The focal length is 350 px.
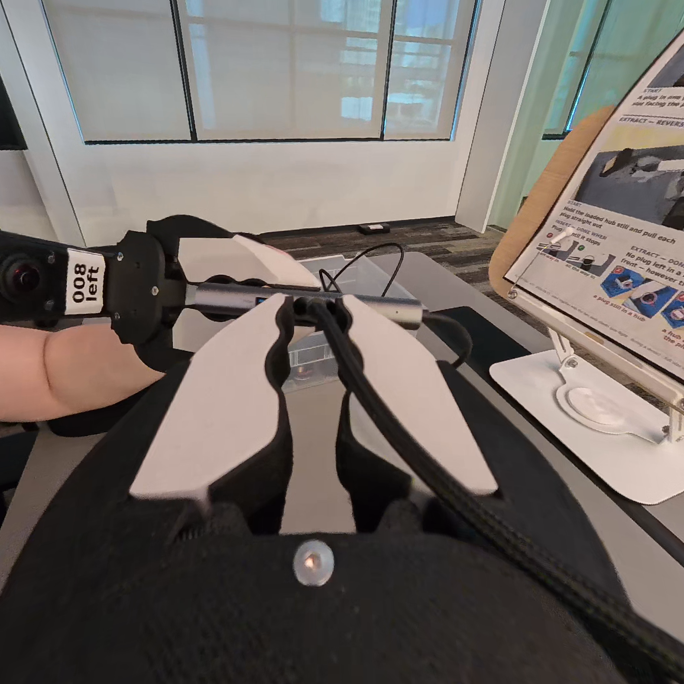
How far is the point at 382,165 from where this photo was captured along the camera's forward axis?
3.003 meters

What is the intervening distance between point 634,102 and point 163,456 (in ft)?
1.747

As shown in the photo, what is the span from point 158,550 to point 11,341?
0.435 meters

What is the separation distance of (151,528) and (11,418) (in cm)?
45.1

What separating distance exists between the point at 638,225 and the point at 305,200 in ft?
9.281

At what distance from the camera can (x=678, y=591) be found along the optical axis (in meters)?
0.331

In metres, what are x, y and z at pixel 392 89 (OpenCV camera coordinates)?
(0.386, -2.066, 2.748)

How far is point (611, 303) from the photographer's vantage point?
0.372 m

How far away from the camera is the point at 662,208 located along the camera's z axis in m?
0.346

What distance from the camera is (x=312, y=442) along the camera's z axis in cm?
42.0

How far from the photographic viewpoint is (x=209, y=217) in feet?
8.697

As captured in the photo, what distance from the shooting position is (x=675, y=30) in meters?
3.498

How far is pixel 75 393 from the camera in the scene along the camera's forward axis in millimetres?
371

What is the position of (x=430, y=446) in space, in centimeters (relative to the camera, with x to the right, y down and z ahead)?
(1.7, 2.1, 7.5)

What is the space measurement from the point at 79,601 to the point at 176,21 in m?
3.003

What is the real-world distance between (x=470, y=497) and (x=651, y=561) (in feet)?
1.356

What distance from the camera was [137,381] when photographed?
36.9 cm

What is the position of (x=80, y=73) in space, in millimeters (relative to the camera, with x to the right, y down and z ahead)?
(-1631, -1663, 1933)
